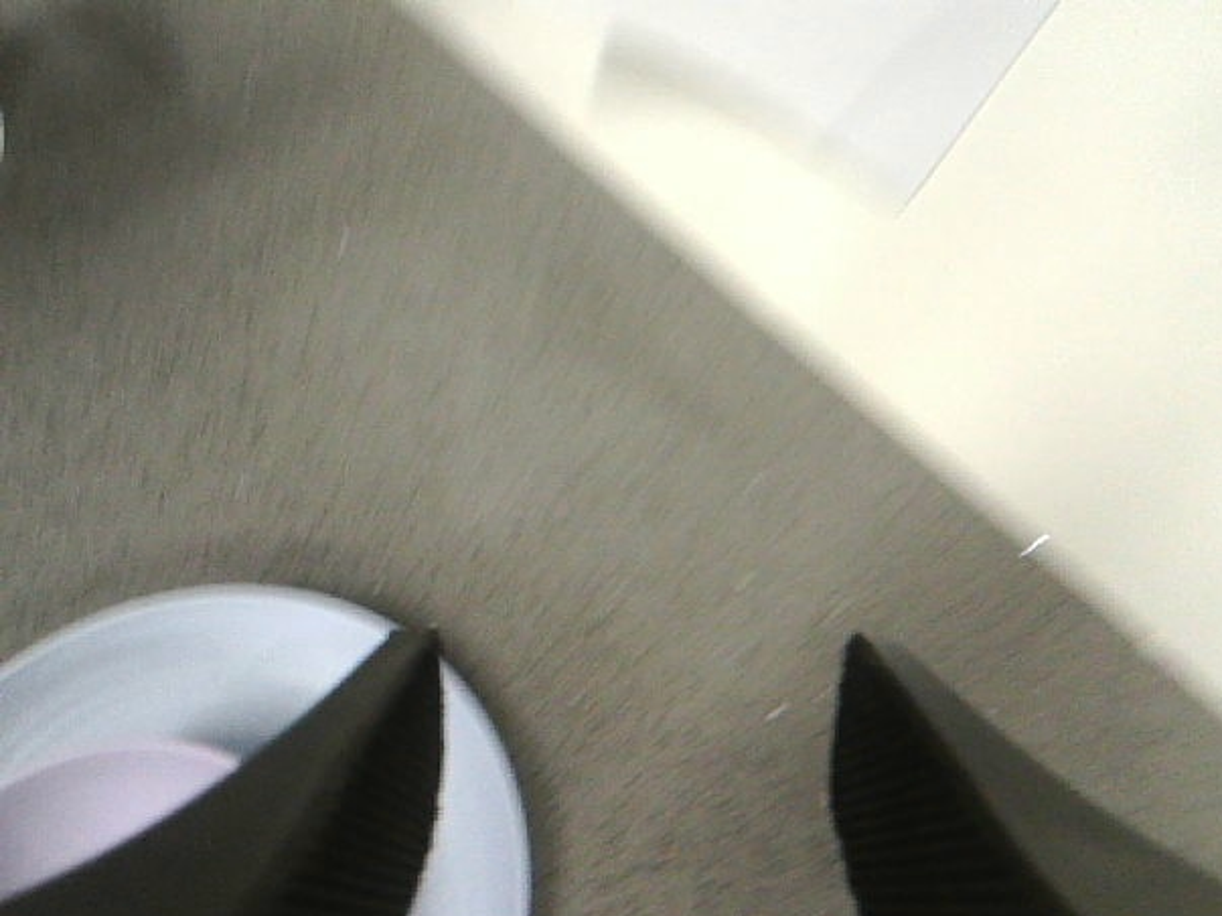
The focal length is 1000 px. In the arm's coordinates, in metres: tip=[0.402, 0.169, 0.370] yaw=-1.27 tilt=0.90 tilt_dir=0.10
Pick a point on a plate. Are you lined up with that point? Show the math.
Plate: at (217, 667)
Where the gripper would land if it went straight down: (434, 911)
Offset right in the image ≈ -0.088 m
Offset up in the image ≈ 0.077 m
Image right, in the arm's axes = (cos(yaw), sin(yaw)) = (cos(-1.27), sin(-1.27)) = (0.296, -0.955)
Image up, in the arm's axes = (-sin(yaw), cos(yaw)) = (0.955, 0.296)
Move = offset right · image right + offset up · image up = -0.088 · (0.296, -0.955) + 0.077 · (0.955, 0.296) = (0.047, 0.107) m
Goal = tip + move = (0.402, 0.169) + (0.047, 0.107) = (0.449, 0.276) m
Distance to move = √(0.047² + 0.107²) = 0.117 m
Lined up (within 0.02 m)? 0.117 ≥ 0.02, so no
